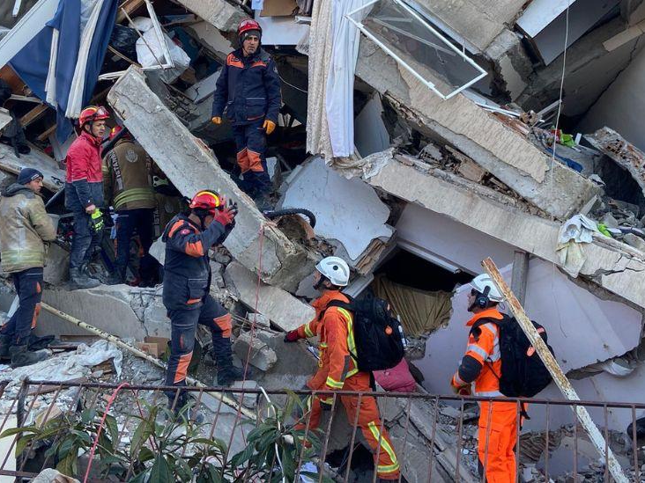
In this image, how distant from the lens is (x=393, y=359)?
24.2ft

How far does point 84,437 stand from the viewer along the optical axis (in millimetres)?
5582

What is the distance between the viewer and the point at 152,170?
9895 millimetres

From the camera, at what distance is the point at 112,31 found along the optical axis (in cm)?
1009

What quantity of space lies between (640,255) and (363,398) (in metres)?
2.45

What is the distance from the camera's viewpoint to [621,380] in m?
8.31

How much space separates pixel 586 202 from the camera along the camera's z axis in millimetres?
8062

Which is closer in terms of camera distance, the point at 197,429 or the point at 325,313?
the point at 197,429

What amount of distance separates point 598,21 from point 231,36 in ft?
12.5

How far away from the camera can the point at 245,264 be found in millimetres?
8915

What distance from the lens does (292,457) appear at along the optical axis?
551 centimetres

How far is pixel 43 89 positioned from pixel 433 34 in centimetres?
436

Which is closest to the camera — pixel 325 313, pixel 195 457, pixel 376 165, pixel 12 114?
pixel 195 457

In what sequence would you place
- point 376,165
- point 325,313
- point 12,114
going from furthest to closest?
1. point 12,114
2. point 376,165
3. point 325,313

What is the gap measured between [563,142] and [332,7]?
8.17 feet

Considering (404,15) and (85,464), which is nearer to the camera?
(85,464)

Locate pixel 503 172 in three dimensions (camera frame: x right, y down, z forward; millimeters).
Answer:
(1553, -589, 8186)

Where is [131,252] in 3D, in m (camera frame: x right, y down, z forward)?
(-2.03, 0.12, 10.18)

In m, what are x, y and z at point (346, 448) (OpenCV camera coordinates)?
(0.21, 1.76, 8.13)

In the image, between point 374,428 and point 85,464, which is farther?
point 374,428

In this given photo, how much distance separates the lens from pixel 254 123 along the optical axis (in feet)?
30.6

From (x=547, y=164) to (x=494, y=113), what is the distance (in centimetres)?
67

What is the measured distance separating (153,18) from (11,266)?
327 centimetres
